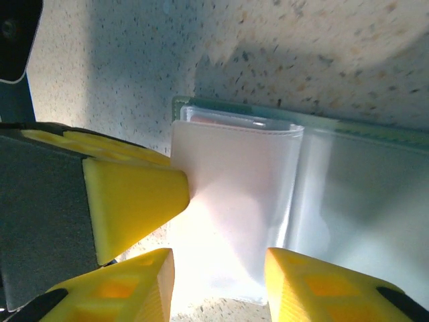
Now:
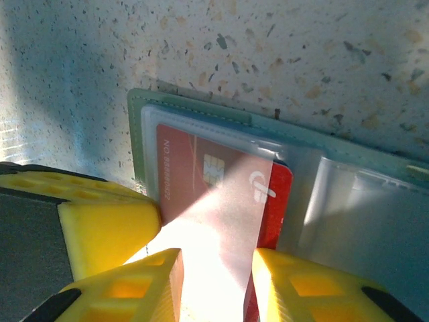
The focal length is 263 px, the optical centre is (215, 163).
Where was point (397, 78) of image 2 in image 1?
[348, 75]
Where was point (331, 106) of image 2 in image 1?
[312, 95]
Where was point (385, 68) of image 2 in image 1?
[341, 70]
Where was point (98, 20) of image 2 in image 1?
[162, 44]
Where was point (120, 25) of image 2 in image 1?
[177, 46]
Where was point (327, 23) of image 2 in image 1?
[308, 44]
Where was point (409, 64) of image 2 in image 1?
[354, 67]
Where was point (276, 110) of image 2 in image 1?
[279, 100]
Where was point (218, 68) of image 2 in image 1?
[242, 73]
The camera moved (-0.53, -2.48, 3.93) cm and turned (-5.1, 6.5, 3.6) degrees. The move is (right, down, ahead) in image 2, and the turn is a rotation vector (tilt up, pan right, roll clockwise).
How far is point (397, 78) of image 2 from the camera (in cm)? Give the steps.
Match in image 1: (348, 75)
Lens distortion: small
Without the rotation = (348, 75) rotated by (5.1, -6.5, -3.6) degrees = (310, 46)
Shift in x = 310 - 397 = -87 px
Pixels from centre = 310 - 215 = 95 px
Depth = (focal length * move right - pixels from centre * move ahead) / shift = (263 * (-0.53) - 95 * 3.93) / (-87) = (-139.39 - 373.35) / (-87) = -512.74 / (-87) = 5.9 cm
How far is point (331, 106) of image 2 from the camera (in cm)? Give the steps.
Match in image 1: (312, 95)
Lens distortion: small
Without the rotation = (312, 95) rotated by (5.1, -6.5, -3.6) degrees = (276, 67)
Shift in x = 276 - 331 = -55 px
Pixels from centre = 276 - 215 = 61 px
Depth = (focal length * move right - pixels from centre * move ahead) / shift = (263 * (-0.53) - 61 * 3.93) / (-55) = (-139.39 - 239.73) / (-55) = -379.12 / (-55) = 6.9 cm
